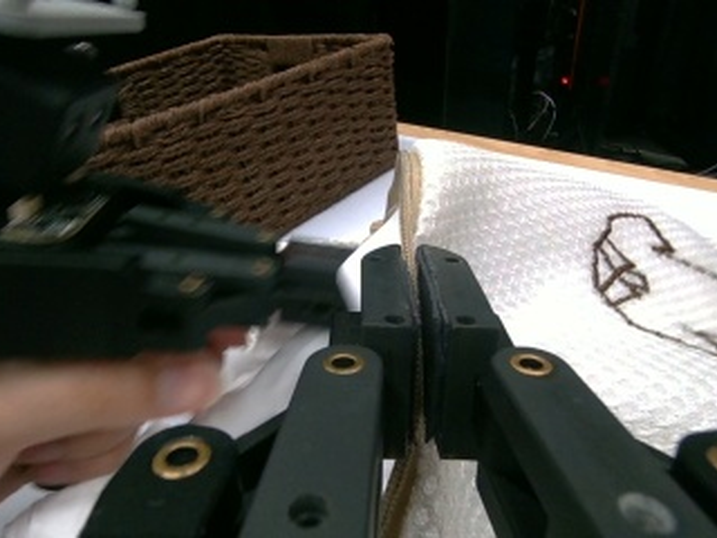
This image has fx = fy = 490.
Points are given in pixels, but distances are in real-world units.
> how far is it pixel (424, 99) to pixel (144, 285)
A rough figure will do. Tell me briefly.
The distance is about 1584 millimeters.
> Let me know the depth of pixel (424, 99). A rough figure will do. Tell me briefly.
Looks like 1583 millimeters.
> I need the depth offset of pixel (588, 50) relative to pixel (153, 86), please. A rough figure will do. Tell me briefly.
About 1184 millimeters further away.
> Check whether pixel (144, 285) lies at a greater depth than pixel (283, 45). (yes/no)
No.
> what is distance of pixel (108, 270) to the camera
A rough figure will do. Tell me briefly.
Maybe 121 millimeters.
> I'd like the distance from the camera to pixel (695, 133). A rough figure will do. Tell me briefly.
I'd say 1710 millimeters.
